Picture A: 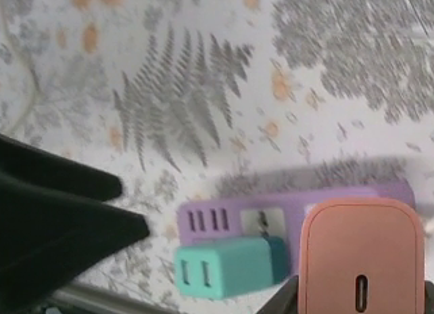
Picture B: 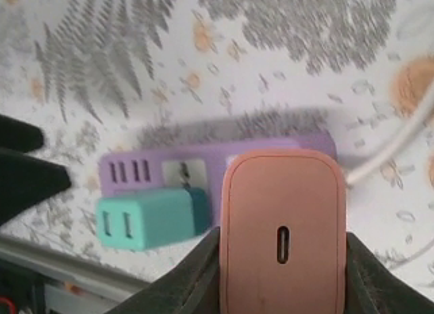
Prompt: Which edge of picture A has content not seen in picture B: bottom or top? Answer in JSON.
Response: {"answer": "top"}

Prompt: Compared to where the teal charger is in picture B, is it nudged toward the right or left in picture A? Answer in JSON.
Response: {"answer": "right"}

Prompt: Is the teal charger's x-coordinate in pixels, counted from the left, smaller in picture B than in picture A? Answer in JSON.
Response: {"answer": "yes"}

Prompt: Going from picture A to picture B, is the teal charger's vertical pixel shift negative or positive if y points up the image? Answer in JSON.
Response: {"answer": "positive"}

